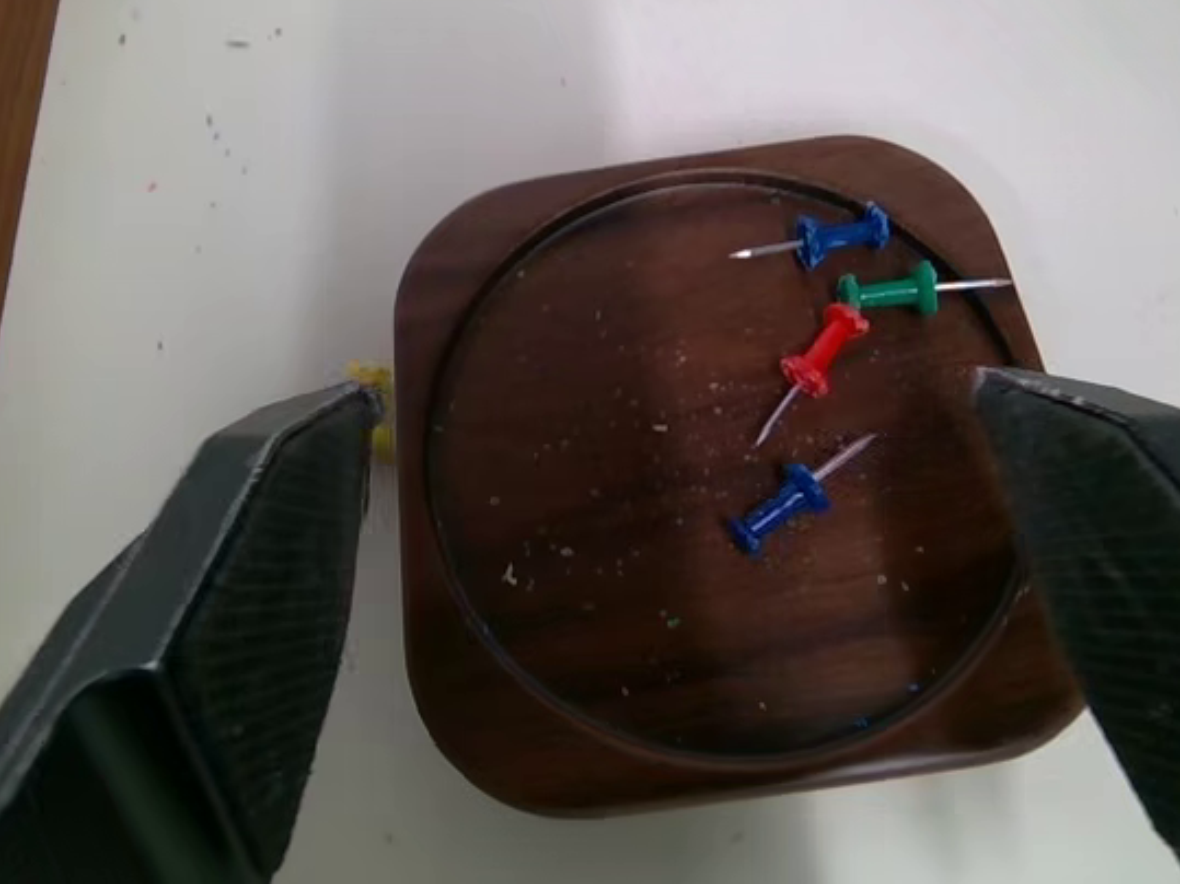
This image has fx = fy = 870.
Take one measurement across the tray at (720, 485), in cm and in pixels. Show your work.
True size ≈ 9.9 cm
Edge pixels: (679, 158), (759, 795)
Size in pixels = √((759 - 679)² + (795 - 158)²) = 642 px
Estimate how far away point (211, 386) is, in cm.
14.6
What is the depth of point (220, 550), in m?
0.063
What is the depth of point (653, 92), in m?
0.167
